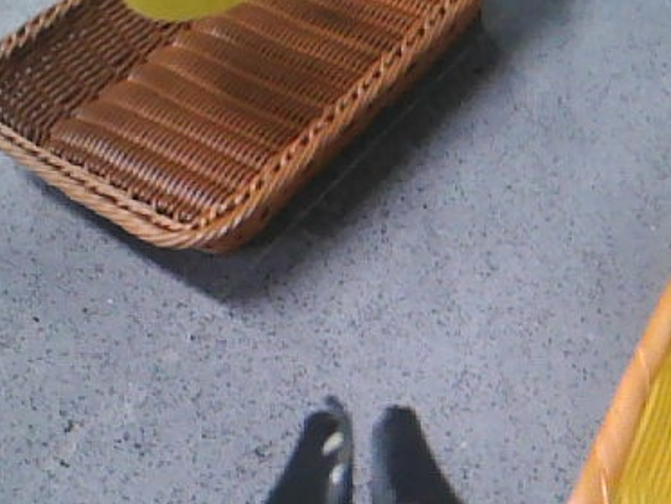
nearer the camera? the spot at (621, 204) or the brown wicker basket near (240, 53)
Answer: The spot at (621, 204)
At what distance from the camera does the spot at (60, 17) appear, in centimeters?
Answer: 58.4 cm
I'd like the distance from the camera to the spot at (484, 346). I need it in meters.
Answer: 0.450 m
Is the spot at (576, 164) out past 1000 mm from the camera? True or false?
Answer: False
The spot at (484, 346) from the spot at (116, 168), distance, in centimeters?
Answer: 26.1 cm
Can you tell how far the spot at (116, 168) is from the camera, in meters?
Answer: 0.559 m
